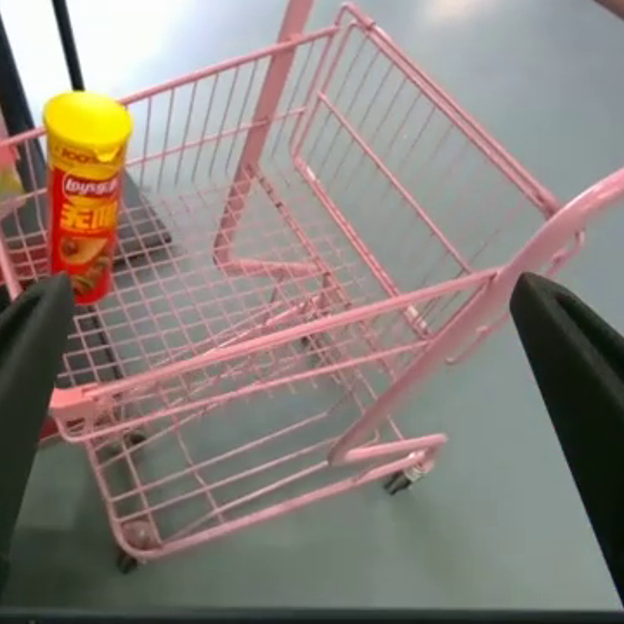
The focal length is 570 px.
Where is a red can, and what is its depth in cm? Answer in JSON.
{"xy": [84, 196], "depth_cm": 48.4}
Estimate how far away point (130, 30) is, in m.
1.930
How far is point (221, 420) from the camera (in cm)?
115.4
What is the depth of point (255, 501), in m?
1.074
